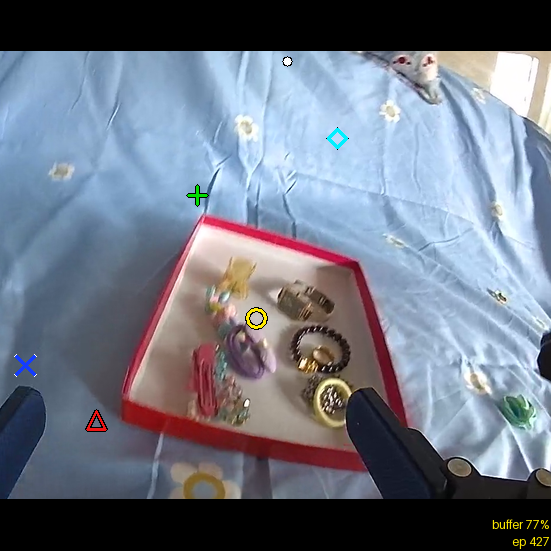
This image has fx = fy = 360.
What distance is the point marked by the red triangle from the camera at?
8 inches
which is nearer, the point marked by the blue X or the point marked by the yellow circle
The point marked by the blue X
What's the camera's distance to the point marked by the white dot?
24 inches
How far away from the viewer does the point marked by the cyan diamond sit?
26 inches
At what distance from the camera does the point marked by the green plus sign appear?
22 inches
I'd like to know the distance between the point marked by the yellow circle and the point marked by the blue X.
8 inches
